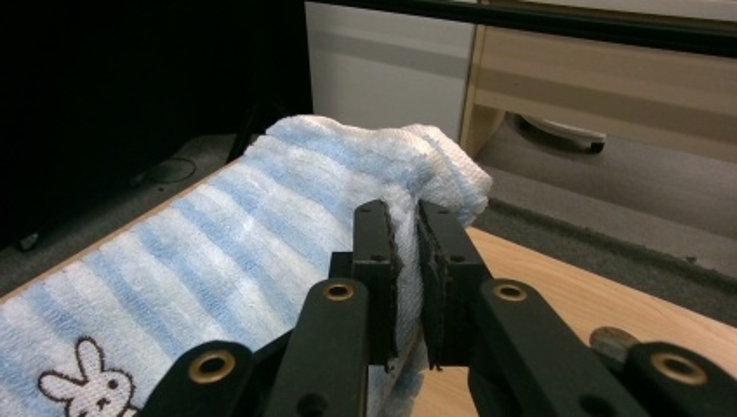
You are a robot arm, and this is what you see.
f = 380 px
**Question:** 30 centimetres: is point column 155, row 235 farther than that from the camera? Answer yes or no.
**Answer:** No

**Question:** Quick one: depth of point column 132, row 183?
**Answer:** 1.56 metres

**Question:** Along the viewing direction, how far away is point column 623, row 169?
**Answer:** 1.56 metres

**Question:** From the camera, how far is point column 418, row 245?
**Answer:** 0.10 metres

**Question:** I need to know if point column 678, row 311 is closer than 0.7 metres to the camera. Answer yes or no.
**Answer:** Yes

